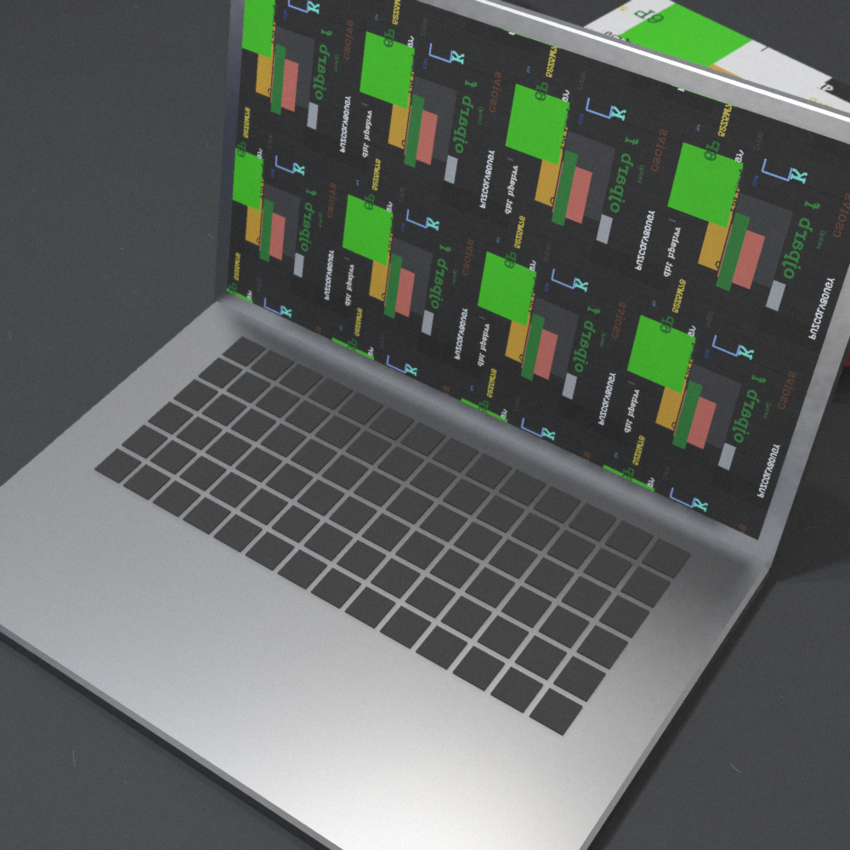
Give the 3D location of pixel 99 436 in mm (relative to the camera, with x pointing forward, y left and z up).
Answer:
(689, 161, -6)

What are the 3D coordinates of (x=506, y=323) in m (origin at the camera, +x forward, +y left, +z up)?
(0.651, -0.038, 0.047)

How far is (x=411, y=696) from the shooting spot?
0.580 m

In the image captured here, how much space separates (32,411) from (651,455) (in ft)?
1.043

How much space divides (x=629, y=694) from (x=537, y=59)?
0.882 ft

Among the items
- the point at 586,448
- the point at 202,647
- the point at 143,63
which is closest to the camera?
the point at 202,647

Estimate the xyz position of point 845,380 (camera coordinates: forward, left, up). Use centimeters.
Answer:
(71.4, -21.6, 2.3)

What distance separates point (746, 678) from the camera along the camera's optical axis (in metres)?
0.595

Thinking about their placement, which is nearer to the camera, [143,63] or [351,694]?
[351,694]

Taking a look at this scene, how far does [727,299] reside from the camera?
581mm

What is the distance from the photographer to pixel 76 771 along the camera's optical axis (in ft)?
1.888

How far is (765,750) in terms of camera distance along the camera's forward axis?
0.571m

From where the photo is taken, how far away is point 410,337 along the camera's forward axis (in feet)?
2.255

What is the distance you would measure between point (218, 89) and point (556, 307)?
1.262ft

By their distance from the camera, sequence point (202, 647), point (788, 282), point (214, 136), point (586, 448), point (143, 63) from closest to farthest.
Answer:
point (788, 282)
point (202, 647)
point (586, 448)
point (214, 136)
point (143, 63)

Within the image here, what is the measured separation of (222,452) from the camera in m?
0.677

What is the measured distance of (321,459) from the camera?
672mm

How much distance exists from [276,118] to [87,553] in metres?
0.228

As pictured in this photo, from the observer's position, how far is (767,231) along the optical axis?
1.835 feet

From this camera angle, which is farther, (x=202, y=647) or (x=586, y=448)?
(x=586, y=448)

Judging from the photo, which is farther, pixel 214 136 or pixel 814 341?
pixel 214 136

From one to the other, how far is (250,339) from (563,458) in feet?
0.600

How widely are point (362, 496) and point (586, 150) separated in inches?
7.50
